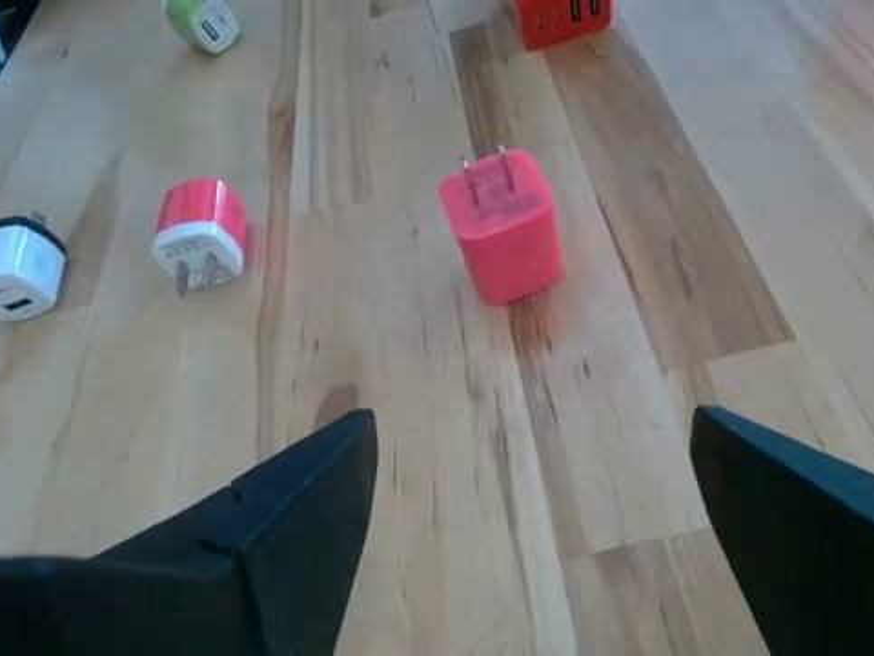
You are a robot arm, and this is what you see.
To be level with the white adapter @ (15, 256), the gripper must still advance 15 centimeters.
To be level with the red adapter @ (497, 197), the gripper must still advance 10 centimeters.
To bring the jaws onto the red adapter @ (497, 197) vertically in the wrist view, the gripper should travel 3 centimeters up.
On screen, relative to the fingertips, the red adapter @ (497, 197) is higher.
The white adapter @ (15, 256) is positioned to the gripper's left.
